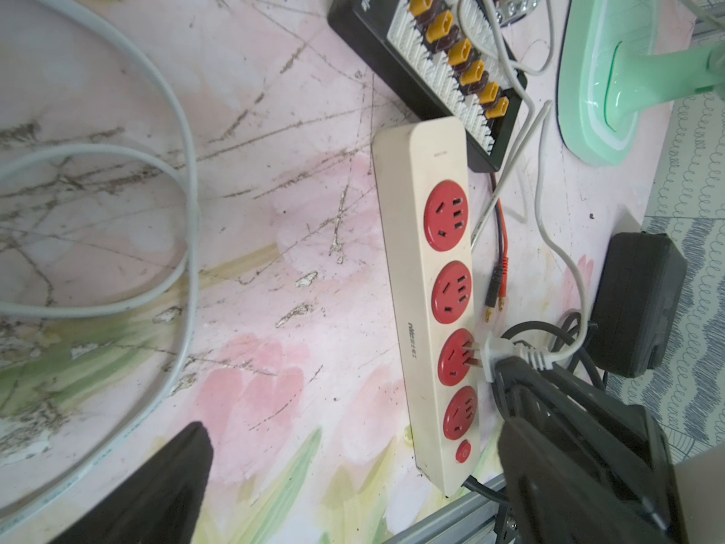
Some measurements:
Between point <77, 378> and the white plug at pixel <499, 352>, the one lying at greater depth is the white plug at pixel <499, 352>.
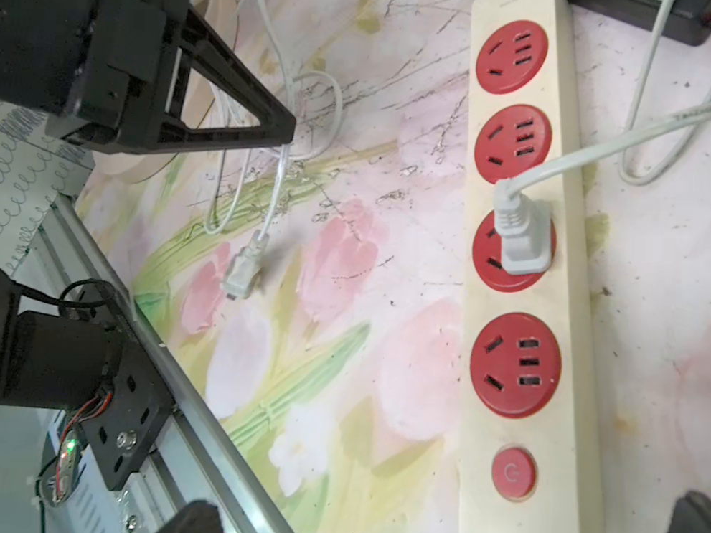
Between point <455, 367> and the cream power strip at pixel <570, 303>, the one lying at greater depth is point <455, 367>.
